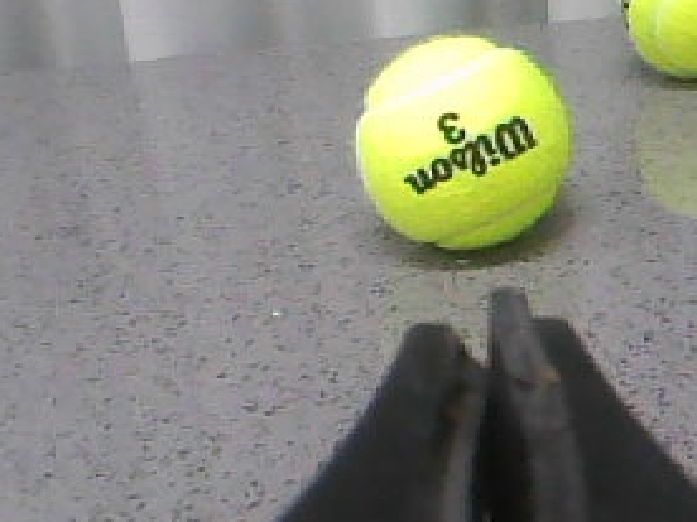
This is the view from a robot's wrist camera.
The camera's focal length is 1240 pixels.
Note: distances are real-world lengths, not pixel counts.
Q: dist the point at (286, 127) to the point at (683, 422)? Tell me briefly.
A: They're about 28.9 centimetres apart.
Q: How far apart, point to point, are the point at (241, 480) and the point at (364, 419)? Tell me briefly.
A: The distance is about 20.5 centimetres.
Q: Estimate, in the real 3D scene, the distance from the point at (327, 351) to the point at (420, 354). Tell me briefly.
A: Estimated: 24.0 centimetres.
Q: Quick one: depth of the point at (683, 422)? Tell me briefly.
A: The point at (683, 422) sits about 29.4 centimetres away.
Q: How far does the camera sit from the point at (327, 351)? Tell me briefly.
A: It's about 35.4 centimetres away.
Q: Who's farther from the camera here, the point at (364, 419) or the point at (241, 480)? Tell me briefly.
A: The point at (241, 480).
Q: What's the camera depth reading for the point at (332, 480)? Tell me briefly.
A: About 9.2 centimetres.
